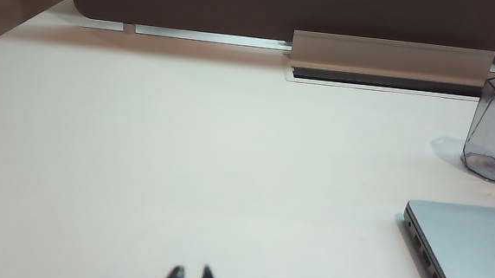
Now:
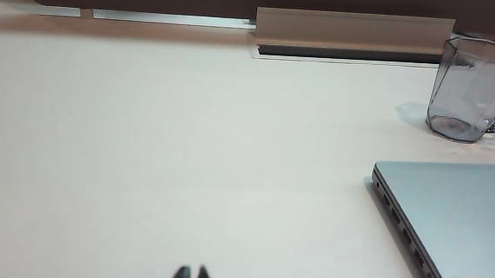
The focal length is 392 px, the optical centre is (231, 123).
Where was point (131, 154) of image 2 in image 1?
[166, 174]
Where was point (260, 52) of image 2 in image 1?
[295, 75]
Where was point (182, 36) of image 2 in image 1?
[218, 55]
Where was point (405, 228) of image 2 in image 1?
[435, 272]
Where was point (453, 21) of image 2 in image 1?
[494, 53]
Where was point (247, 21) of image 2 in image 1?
[283, 42]
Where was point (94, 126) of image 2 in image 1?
[133, 143]
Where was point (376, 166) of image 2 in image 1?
[408, 205]
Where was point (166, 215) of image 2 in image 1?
[198, 238]
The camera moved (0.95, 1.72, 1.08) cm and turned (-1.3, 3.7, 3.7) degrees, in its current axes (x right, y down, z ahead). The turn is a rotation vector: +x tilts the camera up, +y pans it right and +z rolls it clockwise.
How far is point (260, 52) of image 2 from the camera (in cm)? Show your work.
Match in image 1: (295, 75)
Lens distortion: small
With the camera's turn undone = (295, 75) rotated by (1.3, -3.7, -3.7) degrees = (266, 63)
Disparity in y = 63 − 52 = 11 px
Pixels from centre = 63 − 123 = -60 px
Depth = (focal length × move down − pixels from centre × move ahead) / disparity = (392 × 1.72 − (-60) × 1.08) / 11 = (674.24 − (-64.8)) / 11 = 739.04 / 11 = 67.2 cm
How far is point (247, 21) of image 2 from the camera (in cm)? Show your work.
Match in image 1: (283, 42)
Lens distortion: small
With the camera's turn undone = (283, 42) rotated by (1.3, -3.7, -3.7) degrees = (252, 31)
Disparity in y = 31 − 21 = 10 px
Pixels from centre = 31 − 123 = -92 px
Depth = (focal length × move down − pixels from centre × move ahead) / disparity = (392 × 1.72 − (-92) × 1.08) / 10 = (674.24 − (-99.36)) / 10 = 773.6 / 10 = 77.4 cm
